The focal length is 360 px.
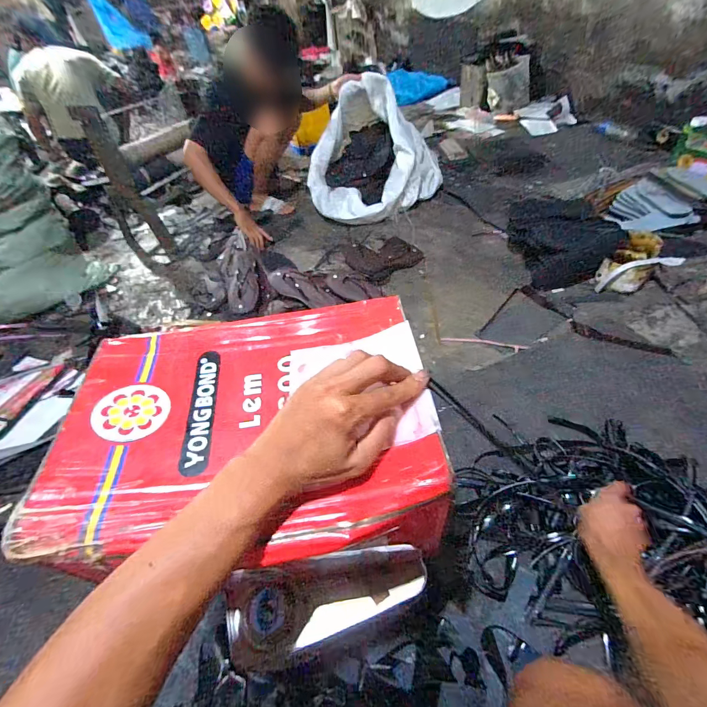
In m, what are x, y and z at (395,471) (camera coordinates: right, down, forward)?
(0.034, 0.098, 0.298)

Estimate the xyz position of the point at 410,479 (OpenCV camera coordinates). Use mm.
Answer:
(46, 101, 288)

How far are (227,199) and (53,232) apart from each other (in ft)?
2.146

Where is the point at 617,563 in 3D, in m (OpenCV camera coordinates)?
(0.339, 0.270, 0.465)

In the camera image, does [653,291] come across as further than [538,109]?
No

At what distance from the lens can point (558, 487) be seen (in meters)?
0.672

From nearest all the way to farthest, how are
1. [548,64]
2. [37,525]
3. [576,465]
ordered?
[37,525]
[576,465]
[548,64]

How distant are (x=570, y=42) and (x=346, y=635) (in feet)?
8.709

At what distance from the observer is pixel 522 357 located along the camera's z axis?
940 mm

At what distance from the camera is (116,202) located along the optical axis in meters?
1.454

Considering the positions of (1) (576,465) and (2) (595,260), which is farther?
(2) (595,260)

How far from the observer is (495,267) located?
1.187 metres

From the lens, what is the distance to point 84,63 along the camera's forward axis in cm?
200.6

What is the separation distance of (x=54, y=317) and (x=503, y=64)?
2543mm

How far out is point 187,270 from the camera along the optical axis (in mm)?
1381

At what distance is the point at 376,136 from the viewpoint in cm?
155.7

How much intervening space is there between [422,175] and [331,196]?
39.0 cm

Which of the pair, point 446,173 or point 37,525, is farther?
point 446,173

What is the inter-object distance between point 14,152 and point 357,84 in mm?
1197

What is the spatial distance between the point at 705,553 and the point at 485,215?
1.235 m

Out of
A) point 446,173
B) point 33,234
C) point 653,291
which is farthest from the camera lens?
point 446,173

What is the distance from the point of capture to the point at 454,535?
0.663 m

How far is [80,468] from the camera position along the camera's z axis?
30.8 centimetres
